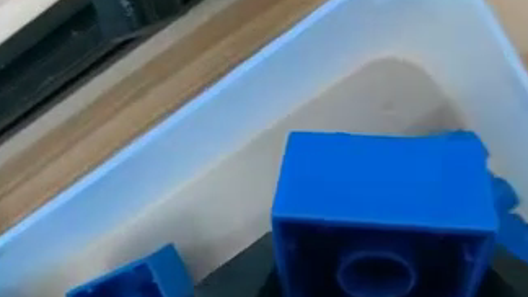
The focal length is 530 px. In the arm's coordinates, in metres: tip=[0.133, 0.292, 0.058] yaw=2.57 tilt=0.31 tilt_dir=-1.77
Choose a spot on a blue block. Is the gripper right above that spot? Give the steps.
Blue block: at (377, 274)
Spot straight below the gripper: (376, 258)
Error right in the image ≈ 0.001 m
Error up in the image ≈ 0.003 m
Image right, in the arm's axes = (cos(yaw), sin(yaw)) = (cos(2.57), sin(2.57)) = (-0.841, 0.541)
Image up, in the arm's axes = (-sin(yaw), cos(yaw)) = (-0.541, -0.841)
Move = error right × image right + error up × image up = 0.001 × (-0.841, 0.541) + 0.003 × (-0.541, -0.841) = (-0.002, -0.002) m
Goal = tip + move = (0.133, 0.292) + (-0.002, -0.002) = (0.131, 0.290) m
Length of the move = √((-0.002)² + (-0.002)²) = 0.003 m
Lined up (within 0.02 m)? 0.003 < 0.02, so yes
